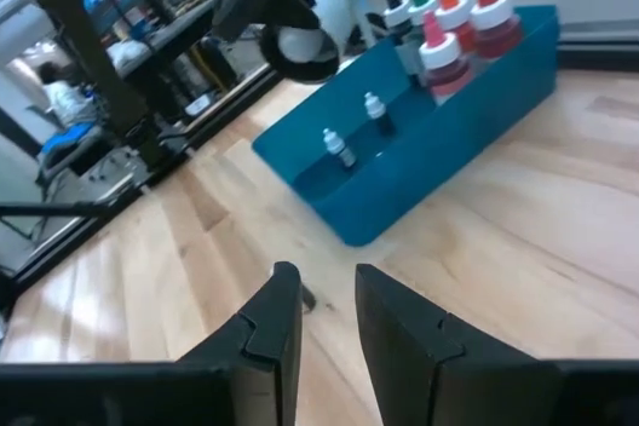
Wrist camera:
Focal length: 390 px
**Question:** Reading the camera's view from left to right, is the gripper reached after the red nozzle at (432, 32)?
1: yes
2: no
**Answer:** 2

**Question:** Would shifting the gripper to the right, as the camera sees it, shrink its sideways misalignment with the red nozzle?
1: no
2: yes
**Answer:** 2

